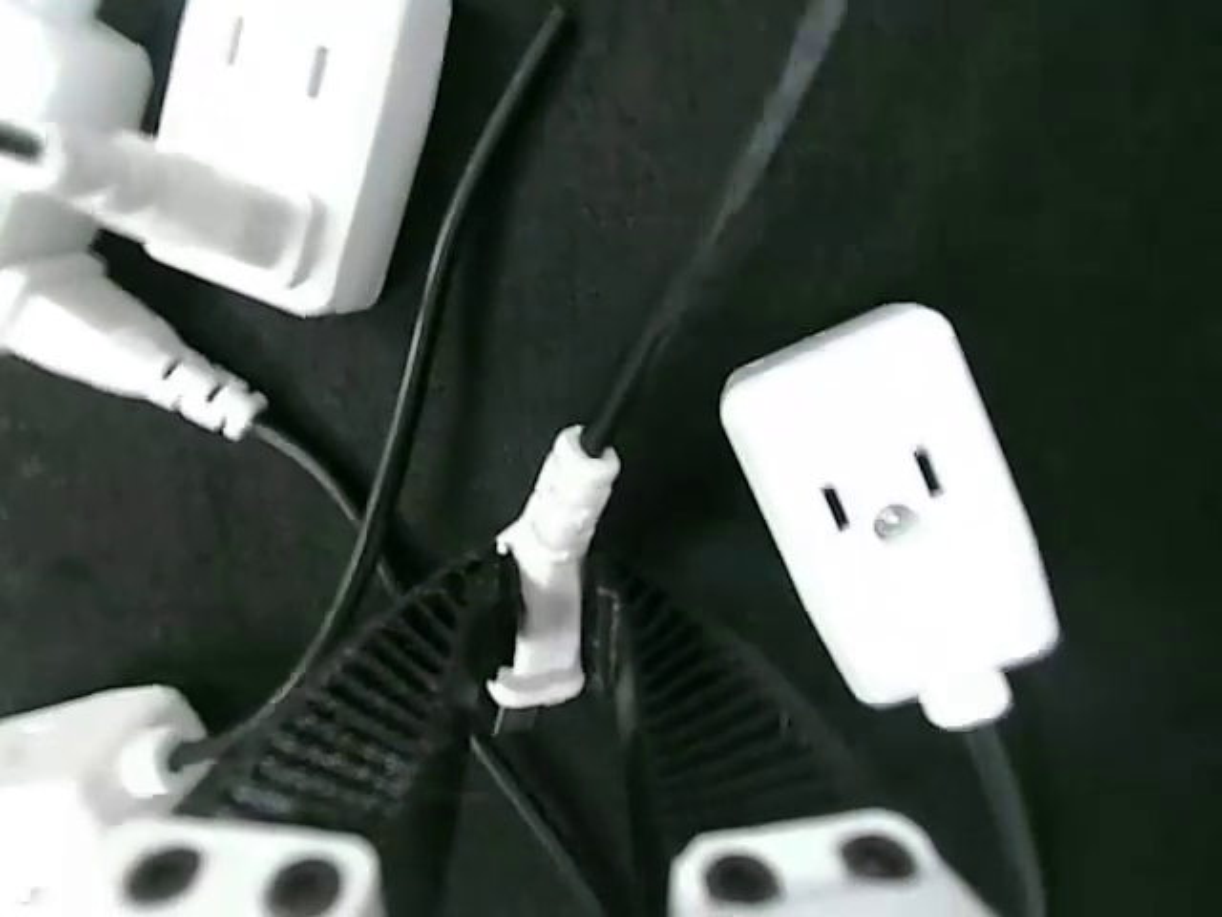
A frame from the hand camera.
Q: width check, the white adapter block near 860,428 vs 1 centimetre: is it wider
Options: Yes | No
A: Yes
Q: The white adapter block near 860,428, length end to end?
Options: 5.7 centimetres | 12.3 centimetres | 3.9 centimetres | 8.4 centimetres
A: 5.7 centimetres
